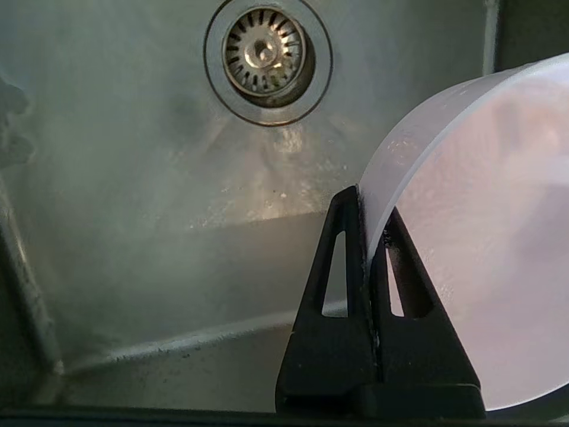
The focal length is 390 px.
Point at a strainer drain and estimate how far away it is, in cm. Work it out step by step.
Location: (264, 43)
Edges: (229, 31), (297, 75)
Size in the image = √((297 - 229)² + (75 - 31)²) = 81 px
True size ≈ 6.9 cm
Depth = focal length · true size / size in the image = 390 · 6.9 / 81 = 33.2 cm
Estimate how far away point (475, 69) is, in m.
0.40
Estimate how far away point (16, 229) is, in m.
0.32
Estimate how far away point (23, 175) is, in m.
0.31
